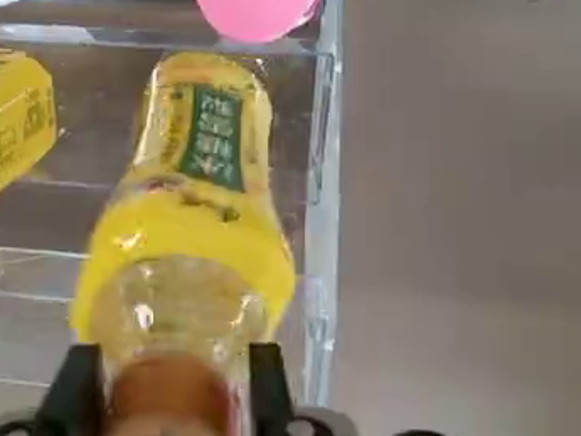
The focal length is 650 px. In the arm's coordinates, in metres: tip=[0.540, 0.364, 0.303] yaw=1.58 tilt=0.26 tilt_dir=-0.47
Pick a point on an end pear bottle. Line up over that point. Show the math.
End pear bottle: pixel (189, 224)
Where the gripper would land: (180, 370)
Gap right in the image ≈ -0.002 m
Gap up in the image ≈ 0.024 m
Image right, in the arm's axes = (cos(yaw), sin(yaw)) = (cos(1.58), sin(1.58)) = (-0.009, 1.000)
Image up, in the arm's axes = (-sin(yaw), cos(yaw)) = (-1.000, -0.009)
Move = gap right * image right + gap up * image up = -0.002 * (-0.009, 1.000) + 0.024 * (-1.000, -0.009) = (-0.024, -0.002) m
Goal = tip + move = (0.540, 0.364) + (-0.024, -0.002) = (0.516, 0.362) m
Distance to move = sqrt((-0.024)^2 + (-0.002)^2) = 0.024 m
Lined up to begin with (within 0.02 m)? 0.024 >= 0.02, so no
